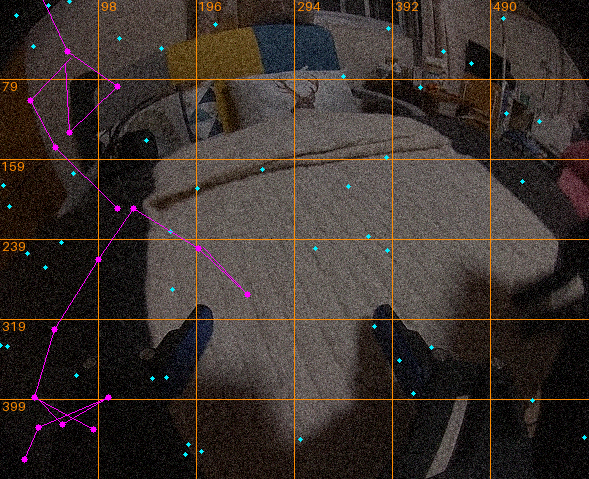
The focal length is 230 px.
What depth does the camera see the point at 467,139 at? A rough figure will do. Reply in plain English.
The point at 467,139 appears at a camera distance of 39 cm.

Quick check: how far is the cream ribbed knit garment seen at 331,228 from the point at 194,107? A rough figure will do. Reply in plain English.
From the cream ribbed knit garment seen at 331,228 to the point at 194,107 it is 74 cm.

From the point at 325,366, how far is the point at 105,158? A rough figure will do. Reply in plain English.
As the crow flies, the point at 325,366 to the point at 105,158 is 90 cm.

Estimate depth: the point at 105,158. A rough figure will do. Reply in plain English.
From the lens, the point at 105,158 is about 56 cm away.

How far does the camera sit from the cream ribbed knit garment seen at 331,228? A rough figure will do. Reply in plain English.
The cream ribbed knit garment seen at 331,228 has a depth from the camera of 18 cm.

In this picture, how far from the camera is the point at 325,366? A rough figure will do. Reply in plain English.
In camera coordinates, the point at 325,366 has a depth of 11 cm.

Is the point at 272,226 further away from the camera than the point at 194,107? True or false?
False

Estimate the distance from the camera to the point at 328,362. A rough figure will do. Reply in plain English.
The point at 328,362 has a depth from the camera of 11 cm.

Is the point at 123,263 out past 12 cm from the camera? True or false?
True

